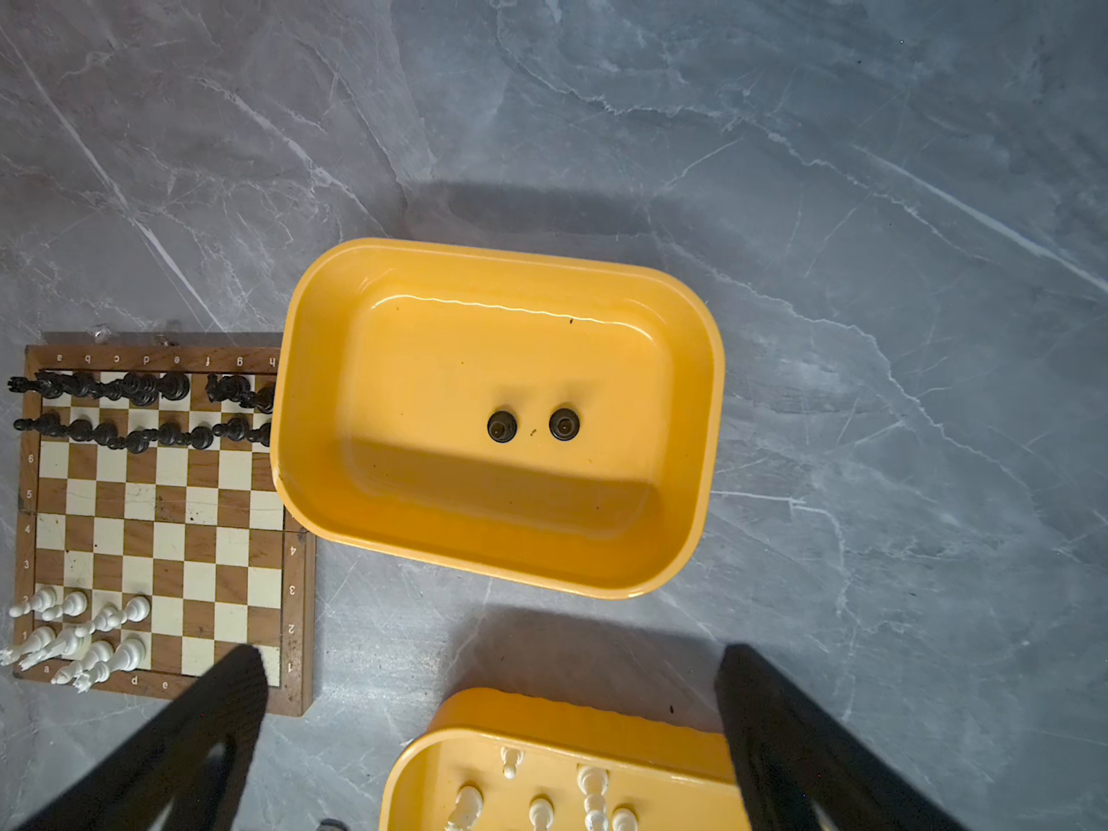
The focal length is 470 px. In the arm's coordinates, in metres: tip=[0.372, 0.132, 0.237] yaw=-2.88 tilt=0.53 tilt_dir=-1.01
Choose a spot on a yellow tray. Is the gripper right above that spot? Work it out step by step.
Yellow tray: at (429, 336)
Spot straight below the gripper: (541, 494)
Error right in the image ≈ -0.077 m
Error up in the image ≈ 0.101 m
Image right, in the arm's axes = (cos(yaw), sin(yaw)) = (cos(-2.88), sin(-2.88)) = (-0.966, -0.259)
Image up, in the arm's axes = (-sin(yaw), cos(yaw)) = (0.259, -0.966)
Move = error right × image right + error up × image up = -0.077 × (-0.966, -0.259) + 0.101 × (0.259, -0.966) = (0.101, -0.078) m
Target = tip + move = (0.372, 0.132) + (0.101, -0.078) = (0.473, 0.054) m
Distance to move = √(0.101² + (-0.078)²) = 0.128 m
Lined up (within 0.02 m)? 0.128 ≥ 0.02, so no
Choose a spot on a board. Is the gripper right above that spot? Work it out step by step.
Board: at (170, 523)
Spot straight below the gripper: (541, 494)
Error right in the image ≈ -0.268 m
Error up in the image ≈ -0.023 m
Image right, in the arm's axes = (cos(yaw), sin(yaw)) = (cos(-2.88), sin(-2.88)) = (-0.966, -0.259)
Image up, in the arm's axes = (-sin(yaw), cos(yaw)) = (0.259, -0.966)
Move = error right × image right + error up × image up = -0.268 × (-0.966, -0.259) + (-0.023) × (0.259, -0.966) = (0.253, 0.092) m
Target = tip + move = (0.372, 0.132) + (0.253, 0.092) = (0.625, 0.224) m
Distance to move = √(0.253² + 0.092²) = 0.269 m
Lined up (within 0.02 m)? 0.269 ≥ 0.02, so no
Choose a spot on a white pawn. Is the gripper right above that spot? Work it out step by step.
White pawn: at (41, 636)
Spot straight below the gripper: (541, 494)
Error right in the image ≈ -0.368 m
Error up in the image ≈ -0.102 m
Image right, in the arm's axes = (cos(yaw), sin(yaw)) = (cos(-2.88), sin(-2.88)) = (-0.966, -0.259)
Image up, in the arm's axes = (-sin(yaw), cos(yaw)) = (0.259, -0.966)
Move = error right × image right + error up × image up = -0.368 × (-0.966, -0.259) + (-0.102) × (0.259, -0.966) = (0.329, 0.194) m
Target = tip + move = (0.372, 0.132) + (0.329, 0.194) = (0.701, 0.326) m
Distance to move = √(0.329² + 0.194²) = 0.382 m
Lined up (within 0.02 m)? 0.382 ≥ 0.02, so no
